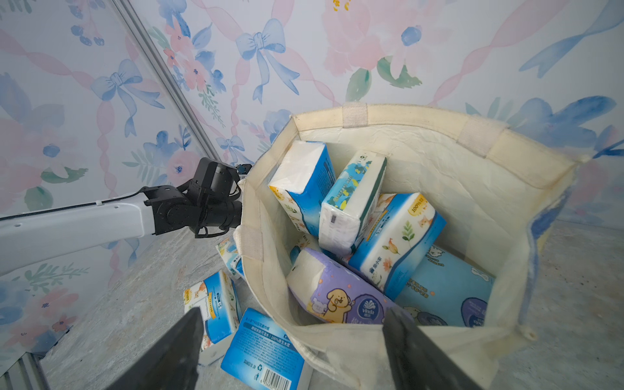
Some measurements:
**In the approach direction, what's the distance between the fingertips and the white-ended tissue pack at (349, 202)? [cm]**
19.4 cm

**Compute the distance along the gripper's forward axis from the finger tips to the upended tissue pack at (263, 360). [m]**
0.137 m

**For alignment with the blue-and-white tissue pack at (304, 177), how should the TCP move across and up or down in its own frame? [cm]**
right by 0.6 cm, down by 3.2 cm

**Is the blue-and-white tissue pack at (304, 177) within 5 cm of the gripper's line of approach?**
yes

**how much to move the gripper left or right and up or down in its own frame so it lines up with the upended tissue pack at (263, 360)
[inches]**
left by 2.2 in, down by 11.2 in

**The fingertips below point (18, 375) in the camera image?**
no

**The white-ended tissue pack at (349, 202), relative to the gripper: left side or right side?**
right

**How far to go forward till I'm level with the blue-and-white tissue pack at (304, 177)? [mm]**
230 mm

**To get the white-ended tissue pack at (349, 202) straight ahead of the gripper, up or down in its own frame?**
down

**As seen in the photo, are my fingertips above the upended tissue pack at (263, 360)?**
yes

